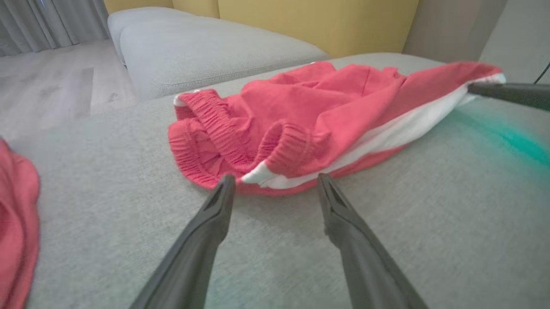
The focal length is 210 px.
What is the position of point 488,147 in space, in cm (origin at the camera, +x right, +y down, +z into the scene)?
(21.7, -1.7, 20.5)

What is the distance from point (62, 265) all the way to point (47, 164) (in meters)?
0.124

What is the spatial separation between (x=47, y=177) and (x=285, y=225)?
202 mm

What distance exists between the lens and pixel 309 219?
5.45 inches

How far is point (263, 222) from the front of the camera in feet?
0.445

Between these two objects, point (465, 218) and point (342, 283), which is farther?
point (465, 218)

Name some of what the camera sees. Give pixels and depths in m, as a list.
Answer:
- garment (322, 102): 0.175 m
- yellow backrest (322, 21): 0.712 m

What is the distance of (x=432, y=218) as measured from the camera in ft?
0.468

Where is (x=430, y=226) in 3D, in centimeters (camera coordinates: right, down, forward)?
(10.4, 4.2, 13.8)

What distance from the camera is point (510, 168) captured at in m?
0.185

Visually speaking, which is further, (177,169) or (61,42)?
(61,42)

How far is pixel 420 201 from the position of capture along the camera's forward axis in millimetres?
153

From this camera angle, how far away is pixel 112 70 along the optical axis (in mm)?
1582

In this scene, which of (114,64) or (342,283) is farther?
(114,64)

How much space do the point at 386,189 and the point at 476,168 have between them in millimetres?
100

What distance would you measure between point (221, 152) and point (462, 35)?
903 mm

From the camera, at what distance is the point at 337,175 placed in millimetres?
163

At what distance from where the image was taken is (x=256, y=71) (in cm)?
54.1
